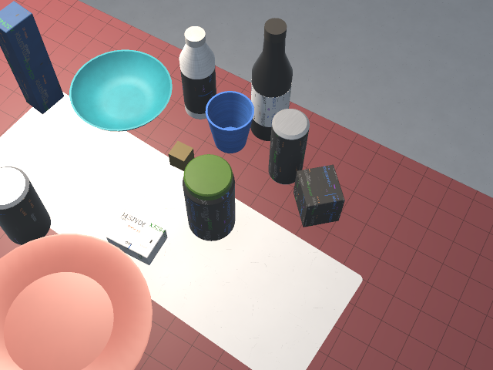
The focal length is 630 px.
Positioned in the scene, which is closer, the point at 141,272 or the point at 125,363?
the point at 125,363

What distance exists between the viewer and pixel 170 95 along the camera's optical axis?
1028mm

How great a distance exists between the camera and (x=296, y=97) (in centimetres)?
186.7

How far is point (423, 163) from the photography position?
69.25 inches

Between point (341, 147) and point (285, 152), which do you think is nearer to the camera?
point (285, 152)

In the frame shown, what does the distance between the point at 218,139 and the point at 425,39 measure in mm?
1227

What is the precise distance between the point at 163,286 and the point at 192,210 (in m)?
0.124

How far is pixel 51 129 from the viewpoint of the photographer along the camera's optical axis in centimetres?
103.9

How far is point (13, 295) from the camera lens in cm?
89.2

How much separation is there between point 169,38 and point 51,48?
2.892 ft

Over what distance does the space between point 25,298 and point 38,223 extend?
0.107 metres

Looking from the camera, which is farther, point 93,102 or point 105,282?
point 93,102

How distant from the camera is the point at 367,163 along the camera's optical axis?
1.014 m

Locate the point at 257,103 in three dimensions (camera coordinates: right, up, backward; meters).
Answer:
(0.017, 0.123, -0.959)

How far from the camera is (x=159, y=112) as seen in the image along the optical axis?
101.1 cm

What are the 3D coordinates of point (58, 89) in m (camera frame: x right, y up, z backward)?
(-0.311, 0.158, -1.048)

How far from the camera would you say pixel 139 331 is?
2.823 feet
